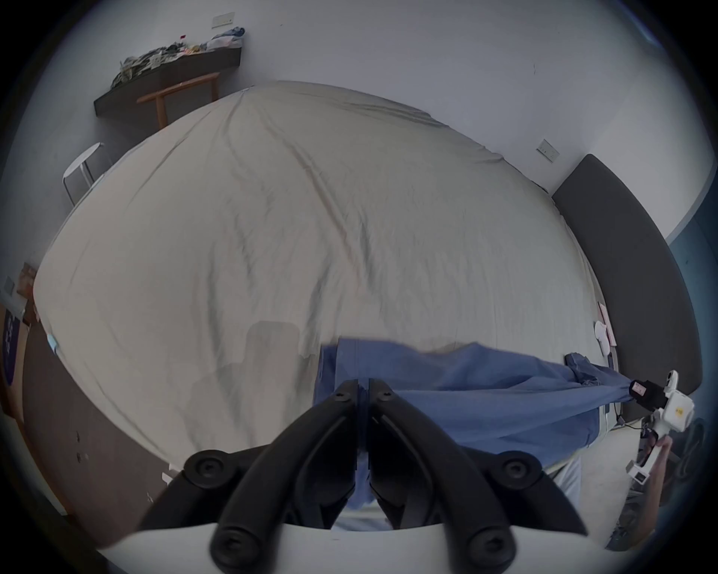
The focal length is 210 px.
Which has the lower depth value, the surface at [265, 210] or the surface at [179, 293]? The surface at [179, 293] is in front.
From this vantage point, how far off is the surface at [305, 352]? The camera is 202 mm from the surface at [305, 352].
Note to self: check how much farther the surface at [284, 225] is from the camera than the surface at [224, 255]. Just about 45 mm.
